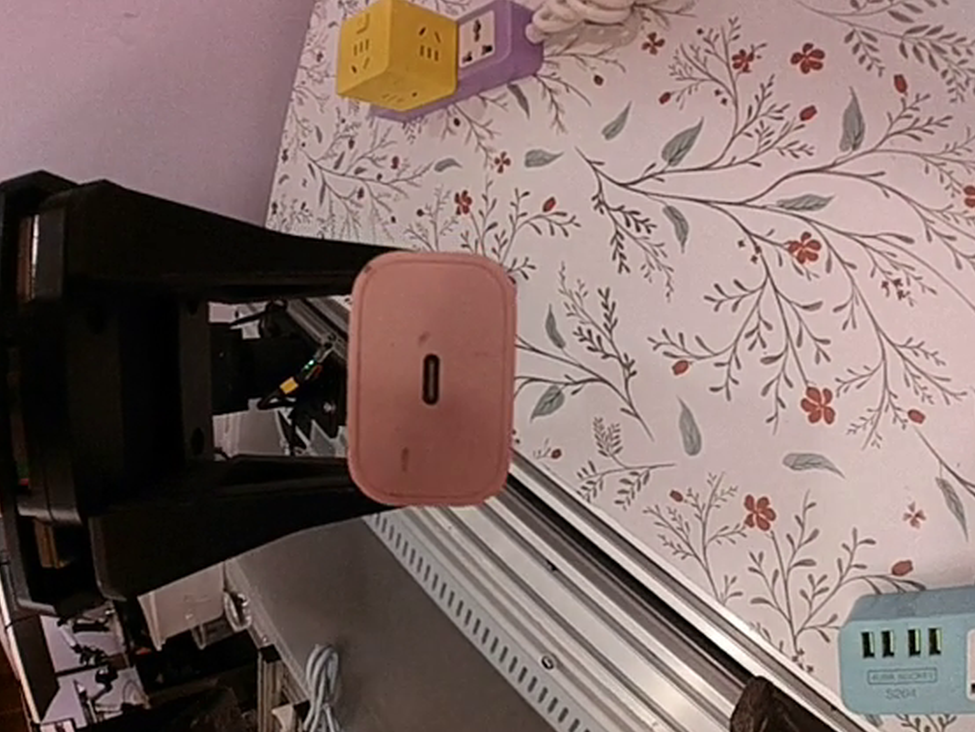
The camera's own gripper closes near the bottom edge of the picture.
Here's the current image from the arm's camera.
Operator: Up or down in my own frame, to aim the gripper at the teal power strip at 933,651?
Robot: You'd move down.
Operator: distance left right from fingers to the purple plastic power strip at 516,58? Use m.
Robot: Probably 0.022 m to the right.
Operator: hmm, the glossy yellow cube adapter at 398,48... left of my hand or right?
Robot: Looks like left.
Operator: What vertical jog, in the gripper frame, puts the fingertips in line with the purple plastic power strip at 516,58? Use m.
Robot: Shift 0.151 m up.
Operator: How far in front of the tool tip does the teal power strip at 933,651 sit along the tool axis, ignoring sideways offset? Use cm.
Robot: Approximately 6.7 cm.
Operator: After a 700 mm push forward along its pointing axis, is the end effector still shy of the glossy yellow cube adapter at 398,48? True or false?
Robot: false
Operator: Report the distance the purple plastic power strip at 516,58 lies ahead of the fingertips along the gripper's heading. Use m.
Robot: Approx. 0.331 m.
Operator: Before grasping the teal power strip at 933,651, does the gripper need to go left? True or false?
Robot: false
